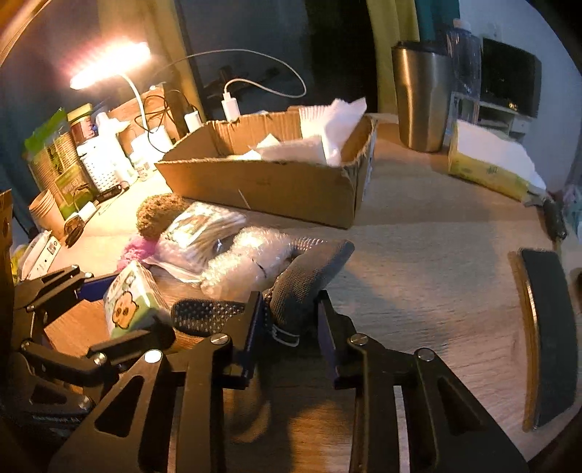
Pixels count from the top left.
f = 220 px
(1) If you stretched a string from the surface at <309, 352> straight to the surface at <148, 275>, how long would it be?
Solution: 0.123 m
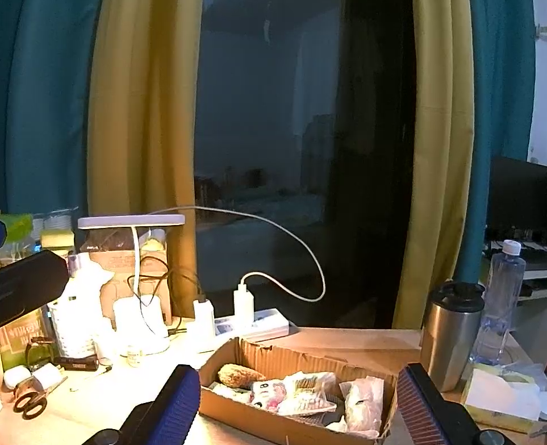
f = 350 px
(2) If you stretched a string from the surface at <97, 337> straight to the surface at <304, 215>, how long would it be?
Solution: 0.773 m
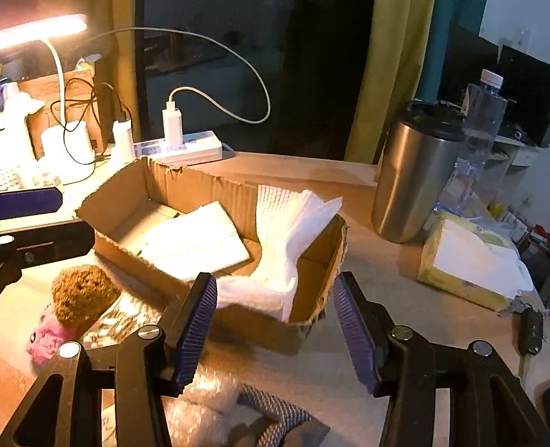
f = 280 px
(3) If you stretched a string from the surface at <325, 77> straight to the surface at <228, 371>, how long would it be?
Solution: 0.888 m
